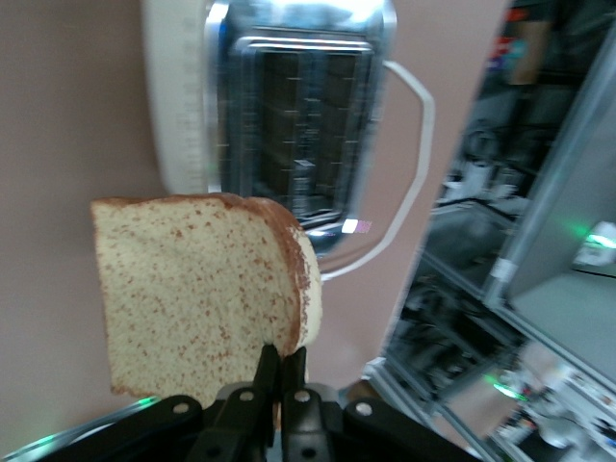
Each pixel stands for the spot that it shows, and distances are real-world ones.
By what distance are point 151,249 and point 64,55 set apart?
26.7cm

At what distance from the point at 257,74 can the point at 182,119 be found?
0.264 ft

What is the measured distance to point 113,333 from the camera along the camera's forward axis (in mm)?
200

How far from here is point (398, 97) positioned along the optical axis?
580mm

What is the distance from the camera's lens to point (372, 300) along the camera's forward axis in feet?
2.770

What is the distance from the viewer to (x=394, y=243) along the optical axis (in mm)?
774

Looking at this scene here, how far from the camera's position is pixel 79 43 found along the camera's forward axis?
33.0 cm

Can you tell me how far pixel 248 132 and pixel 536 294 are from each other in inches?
60.15

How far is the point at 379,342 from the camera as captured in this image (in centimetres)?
96.8

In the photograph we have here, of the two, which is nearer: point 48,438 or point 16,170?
point 16,170

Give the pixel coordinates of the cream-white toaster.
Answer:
(290,105)

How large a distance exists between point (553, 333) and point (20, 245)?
1479 mm

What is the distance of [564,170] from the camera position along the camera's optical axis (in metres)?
1.079

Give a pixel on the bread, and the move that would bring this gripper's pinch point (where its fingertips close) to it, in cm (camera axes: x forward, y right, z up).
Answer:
(193, 297), offset (0.6, -4.2, 3.0)

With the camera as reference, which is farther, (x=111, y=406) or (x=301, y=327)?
(x=111, y=406)

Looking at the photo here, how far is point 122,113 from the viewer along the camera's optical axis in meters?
0.377

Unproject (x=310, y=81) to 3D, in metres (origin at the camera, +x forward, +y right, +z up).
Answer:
(0.269, 0.000, 0.109)

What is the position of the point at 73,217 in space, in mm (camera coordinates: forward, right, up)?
(400, -257, 17)

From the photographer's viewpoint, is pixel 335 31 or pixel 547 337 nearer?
pixel 335 31
